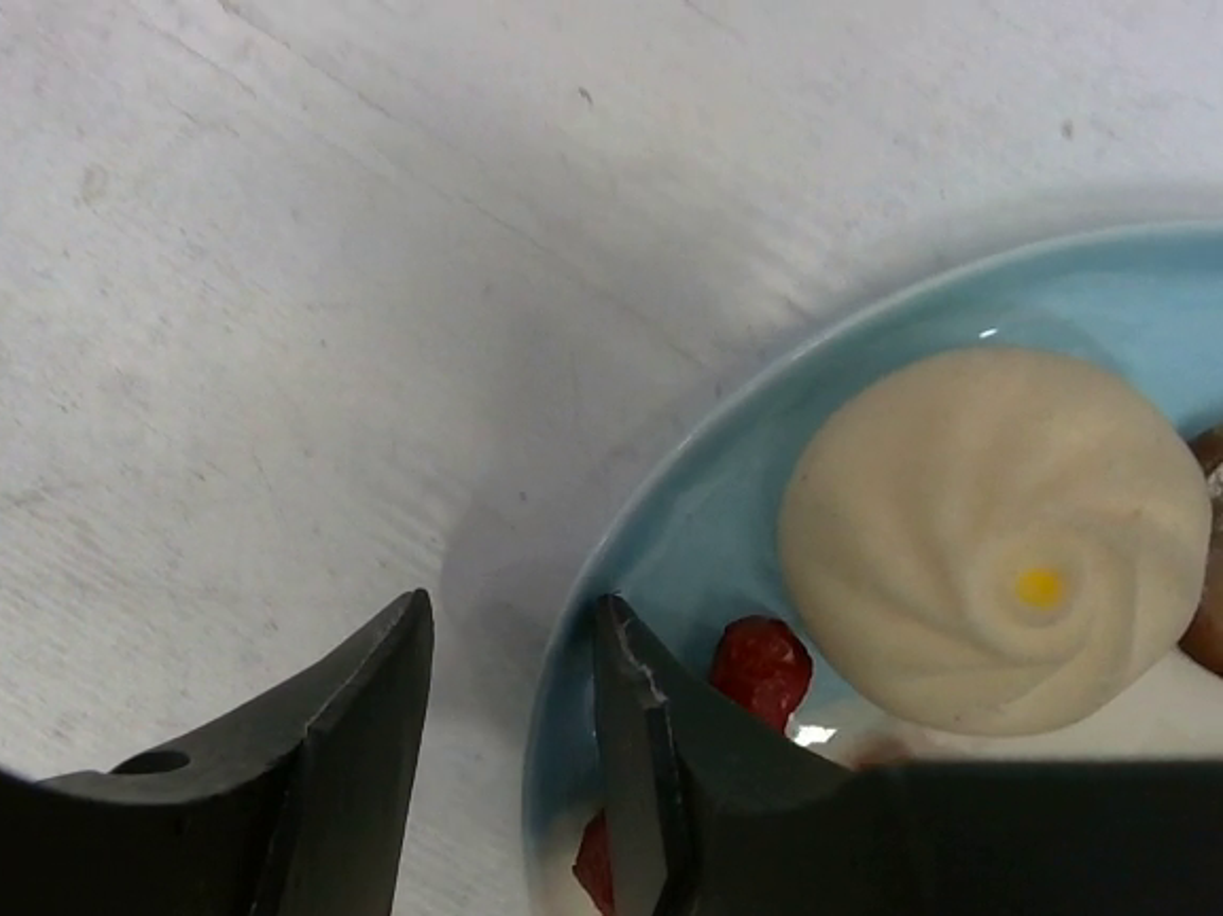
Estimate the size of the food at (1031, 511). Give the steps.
Real size ≈ 6.1 cm
Opposite edges: (829, 663), (1160, 415)
Size in the image = √((1160 − 829)² + (663 − 415)²) = 414 px
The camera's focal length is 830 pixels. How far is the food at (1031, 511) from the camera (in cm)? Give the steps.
Depth = focal length × real size ÷ size in the image = 830 × 6.1 ÷ 414 = 12.2 cm
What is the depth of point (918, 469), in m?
0.126
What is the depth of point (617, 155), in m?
0.141
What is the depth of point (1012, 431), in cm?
12.3
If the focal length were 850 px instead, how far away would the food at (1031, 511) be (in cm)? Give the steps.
Depth = focal length × real size ÷ size in the image = 850 × 6.1 ÷ 414 = 12.5 cm
